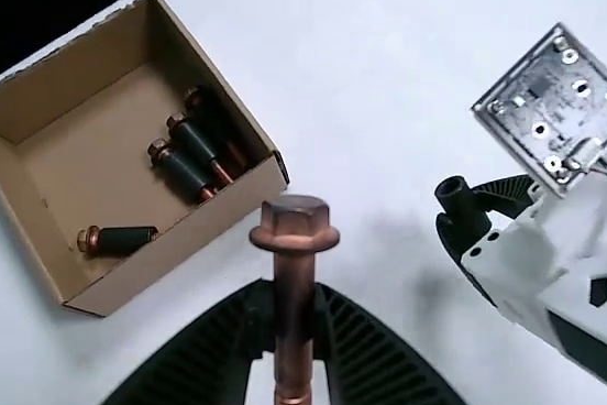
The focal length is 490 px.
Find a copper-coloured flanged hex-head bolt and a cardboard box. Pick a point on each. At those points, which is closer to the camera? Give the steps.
Copper-coloured flanged hex-head bolt: at (296, 231), depth ≈ 12.1 cm
Cardboard box: at (58, 137), depth ≈ 37.3 cm
Compare the depths: 12.1 < 37.3
Closer to the camera: copper-coloured flanged hex-head bolt
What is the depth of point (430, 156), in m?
0.350
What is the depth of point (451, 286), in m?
0.318
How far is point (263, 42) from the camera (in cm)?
39.3
